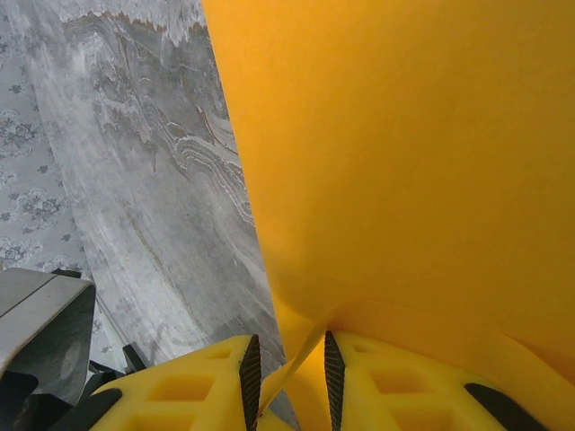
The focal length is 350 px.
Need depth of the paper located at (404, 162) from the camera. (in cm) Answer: 6.3 cm.
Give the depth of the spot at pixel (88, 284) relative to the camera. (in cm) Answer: 10.0 cm.
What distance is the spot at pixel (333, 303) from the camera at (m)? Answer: 0.091 m.
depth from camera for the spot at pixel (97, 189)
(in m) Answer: 0.302 m.
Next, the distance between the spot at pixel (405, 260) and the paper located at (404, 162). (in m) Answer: 0.020 m.
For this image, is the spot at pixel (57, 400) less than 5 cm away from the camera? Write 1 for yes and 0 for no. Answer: 0
